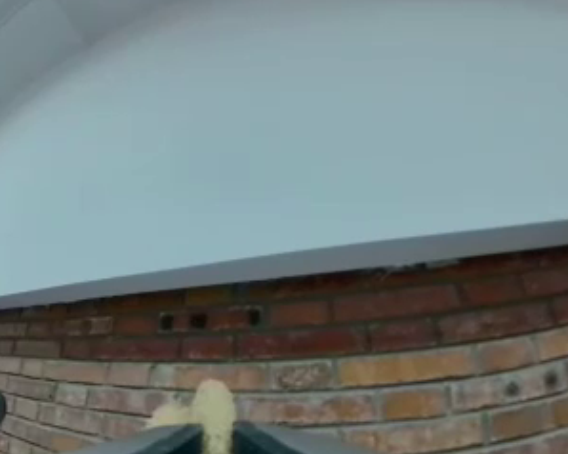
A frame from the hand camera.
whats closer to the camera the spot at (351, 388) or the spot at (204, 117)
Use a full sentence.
Comparing the spot at (351, 388) with the spot at (204, 117), the nearer to the camera is the spot at (351, 388).
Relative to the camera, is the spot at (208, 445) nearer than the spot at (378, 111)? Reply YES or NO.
YES.
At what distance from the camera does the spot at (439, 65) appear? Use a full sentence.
The spot at (439, 65) sits 62.8 cm from the camera.
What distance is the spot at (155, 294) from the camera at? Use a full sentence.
In this image, the depth of the spot at (155, 294) is roughly 58.4 cm.
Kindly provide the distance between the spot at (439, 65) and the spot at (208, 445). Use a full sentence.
The 3D distance between the spot at (439, 65) and the spot at (208, 445) comes to 81.0 cm.
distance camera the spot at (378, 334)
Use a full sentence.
The spot at (378, 334) is at a depth of 47.5 cm.
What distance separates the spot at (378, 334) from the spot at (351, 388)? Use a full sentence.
The spot at (378, 334) and the spot at (351, 388) sit about 10.2 cm from each other.
